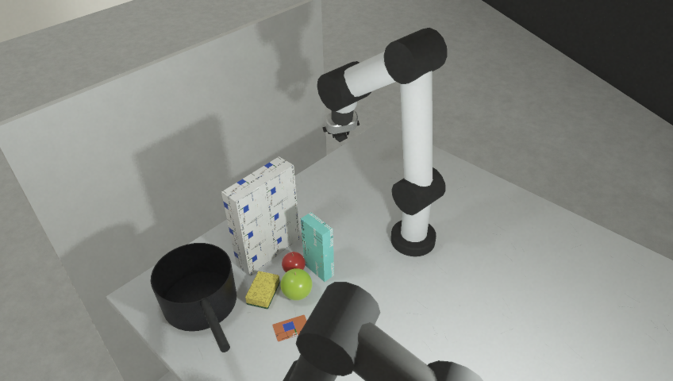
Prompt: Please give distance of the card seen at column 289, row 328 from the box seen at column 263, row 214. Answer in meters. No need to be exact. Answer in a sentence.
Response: The distance separating the card seen at column 289, row 328 and the box seen at column 263, row 214 is roughly 0.3 m.

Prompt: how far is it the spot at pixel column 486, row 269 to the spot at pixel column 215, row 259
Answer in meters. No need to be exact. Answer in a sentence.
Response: The actual distance between the spot at pixel column 486, row 269 and the spot at pixel column 215, row 259 is close to 0.7 m.

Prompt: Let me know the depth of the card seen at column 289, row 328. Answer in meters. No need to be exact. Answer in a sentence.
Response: From the lens, the card seen at column 289, row 328 is about 1.3 m away.

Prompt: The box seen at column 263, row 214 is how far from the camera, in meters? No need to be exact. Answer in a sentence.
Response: Measured from the camera, the box seen at column 263, row 214 is 1.4 m away.

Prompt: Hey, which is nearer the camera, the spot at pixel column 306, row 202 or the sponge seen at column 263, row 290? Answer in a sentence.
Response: From the camera's viewpoint, the closer of the spot at pixel column 306, row 202 and the sponge seen at column 263, row 290 is the sponge seen at column 263, row 290.

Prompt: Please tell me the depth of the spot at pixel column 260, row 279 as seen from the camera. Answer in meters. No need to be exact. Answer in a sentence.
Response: The estimated depth of the spot at pixel column 260, row 279 from the camera is 1.4 m.

